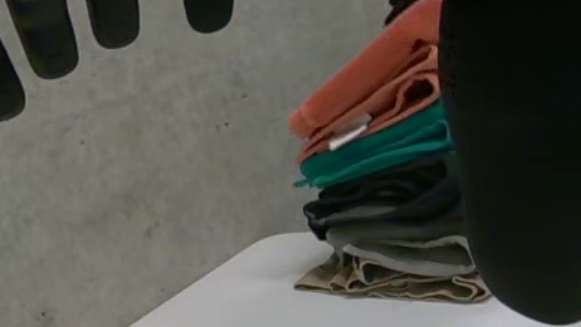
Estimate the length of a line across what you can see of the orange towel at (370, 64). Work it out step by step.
True size ≈ 4.1 cm
Endpoints: (361, 53), (386, 83)
Apparent size = √((386 - 361)² + (83 - 53)²) = 39 px
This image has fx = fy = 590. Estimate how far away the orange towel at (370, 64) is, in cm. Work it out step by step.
Distance = focal length · true size / apparent size = 590 · 4.1 / 39 = 62.0 cm
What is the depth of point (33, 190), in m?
0.747
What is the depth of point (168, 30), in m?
0.923
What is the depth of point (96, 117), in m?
0.820
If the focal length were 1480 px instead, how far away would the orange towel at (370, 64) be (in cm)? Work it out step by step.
Distance = focal length · true size / apparent size = 1480 · 4.1 / 39 = 155.6 cm
